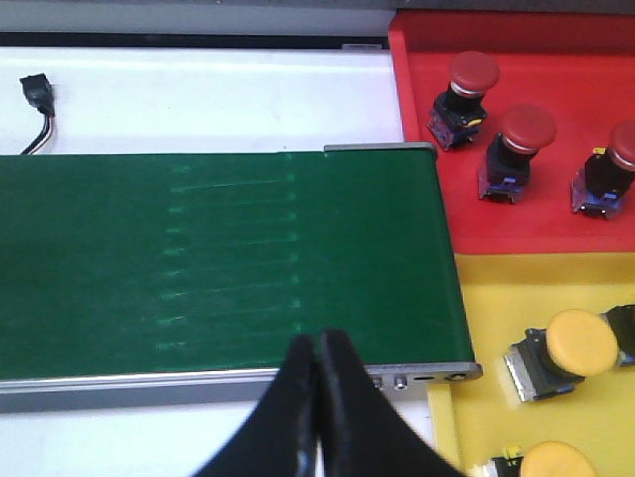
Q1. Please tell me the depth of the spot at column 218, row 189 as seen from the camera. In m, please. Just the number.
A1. 0.343

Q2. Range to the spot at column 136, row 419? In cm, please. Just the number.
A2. 34.1

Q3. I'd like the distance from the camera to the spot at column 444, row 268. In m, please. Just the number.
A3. 0.323

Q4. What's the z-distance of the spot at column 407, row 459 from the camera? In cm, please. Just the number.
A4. 6.9

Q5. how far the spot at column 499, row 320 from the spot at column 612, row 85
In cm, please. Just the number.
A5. 27.3

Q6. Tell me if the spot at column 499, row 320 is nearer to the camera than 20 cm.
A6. no

